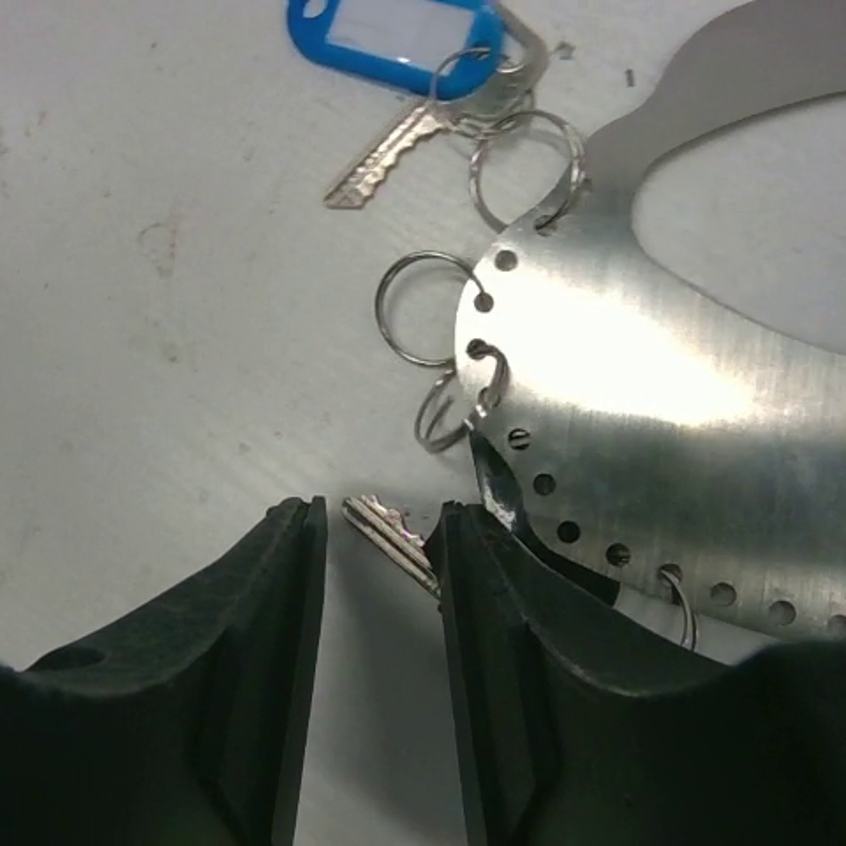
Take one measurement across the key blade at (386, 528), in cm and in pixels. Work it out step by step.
True size ≈ 2.2 cm
Opposite edges: (353, 497), (432, 570)
Size in pixels = √((432 - 353)² + (570 - 497)²) = 108 px
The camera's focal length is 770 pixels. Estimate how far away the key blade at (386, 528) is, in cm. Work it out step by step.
Distance = focal length · true size / size in pixels = 770 · 2.2 / 108 = 15.7 cm
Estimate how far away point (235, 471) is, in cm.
16.5
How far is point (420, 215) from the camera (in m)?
0.16
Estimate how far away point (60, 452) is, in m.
0.18
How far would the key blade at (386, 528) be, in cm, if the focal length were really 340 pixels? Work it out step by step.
Distance = focal length · true size / size in pixels = 340 · 2.2 / 108 = 6.9 cm
